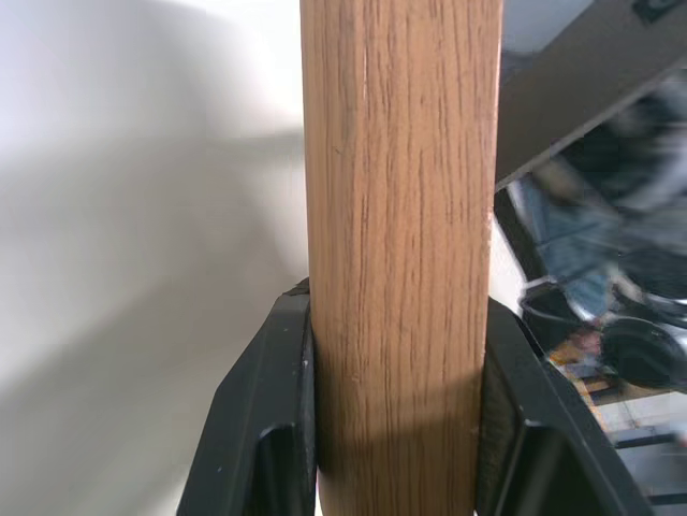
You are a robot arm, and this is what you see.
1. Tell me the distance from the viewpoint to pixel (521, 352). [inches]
2.6 in
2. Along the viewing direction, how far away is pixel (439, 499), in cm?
6.8 cm
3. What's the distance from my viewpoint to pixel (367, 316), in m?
0.063 m
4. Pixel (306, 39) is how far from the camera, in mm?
65 mm
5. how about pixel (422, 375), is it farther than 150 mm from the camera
no
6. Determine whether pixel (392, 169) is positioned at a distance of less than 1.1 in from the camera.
no
